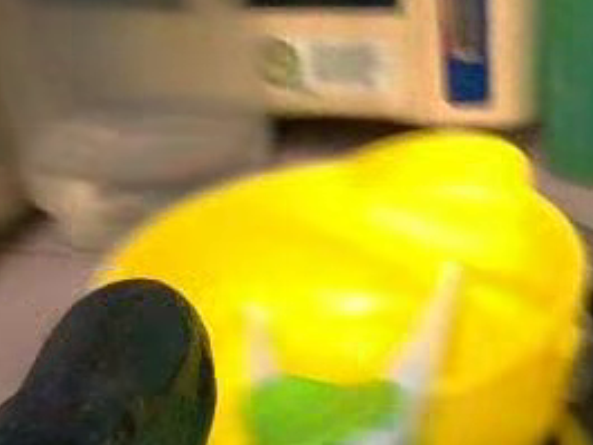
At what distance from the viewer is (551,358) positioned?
170 mm

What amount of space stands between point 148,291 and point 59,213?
248 mm

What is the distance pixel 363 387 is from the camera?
6.24 inches

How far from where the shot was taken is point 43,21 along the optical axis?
308mm

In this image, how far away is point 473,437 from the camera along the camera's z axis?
163 millimetres

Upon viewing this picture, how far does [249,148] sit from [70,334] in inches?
10.11

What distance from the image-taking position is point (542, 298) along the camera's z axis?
0.192 m

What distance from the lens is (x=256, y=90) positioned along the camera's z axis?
35.0 cm

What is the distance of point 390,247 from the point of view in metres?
0.235

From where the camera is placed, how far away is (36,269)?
1.095ft

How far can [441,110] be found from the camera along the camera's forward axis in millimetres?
348

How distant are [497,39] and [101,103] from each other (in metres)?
0.141

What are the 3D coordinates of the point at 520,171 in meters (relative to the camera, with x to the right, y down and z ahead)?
(0.058, -0.013, 0.228)

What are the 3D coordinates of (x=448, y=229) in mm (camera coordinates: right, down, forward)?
(39, 2, 228)

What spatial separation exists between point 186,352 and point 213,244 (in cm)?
14.1

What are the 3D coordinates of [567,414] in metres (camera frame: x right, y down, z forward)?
(0.060, 0.043, 0.190)
